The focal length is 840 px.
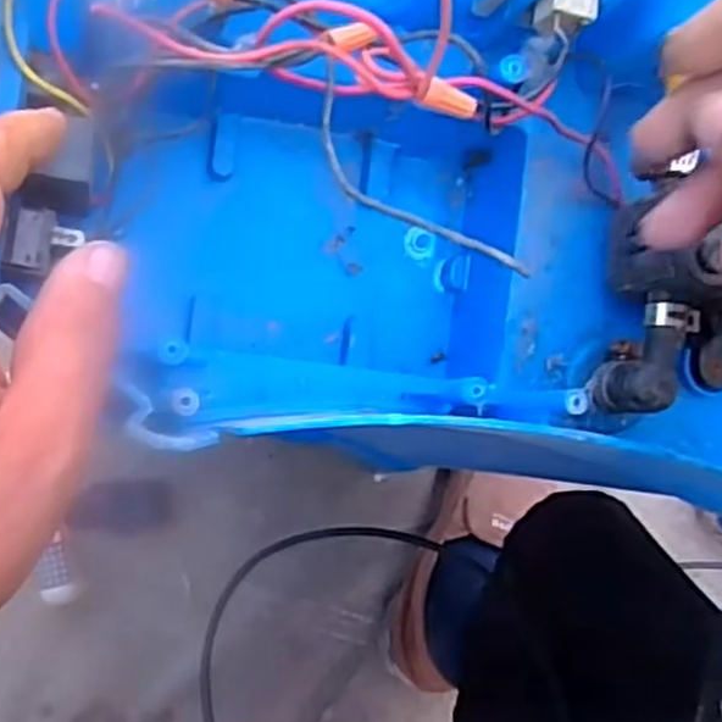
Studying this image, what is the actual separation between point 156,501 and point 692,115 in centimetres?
49.6

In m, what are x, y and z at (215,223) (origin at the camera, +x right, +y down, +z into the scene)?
(-0.065, -0.057, 0.355)

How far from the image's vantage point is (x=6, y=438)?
17.5 cm

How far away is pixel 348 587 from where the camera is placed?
0.715 m

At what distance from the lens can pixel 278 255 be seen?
1.201 ft

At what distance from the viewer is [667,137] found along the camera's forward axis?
258 mm

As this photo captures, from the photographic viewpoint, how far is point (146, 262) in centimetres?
33.9

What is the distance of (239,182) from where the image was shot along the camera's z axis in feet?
1.184

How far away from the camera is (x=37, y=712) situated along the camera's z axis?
63.0 centimetres

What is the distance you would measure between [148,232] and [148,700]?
0.450m

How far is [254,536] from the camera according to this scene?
0.687 metres

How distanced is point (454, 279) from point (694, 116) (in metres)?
0.153

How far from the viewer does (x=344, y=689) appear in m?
0.714

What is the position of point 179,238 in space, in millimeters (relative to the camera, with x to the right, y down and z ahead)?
(-78, -50, 346)

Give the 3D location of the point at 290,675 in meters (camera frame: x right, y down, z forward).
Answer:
(-0.064, 0.267, 0.702)
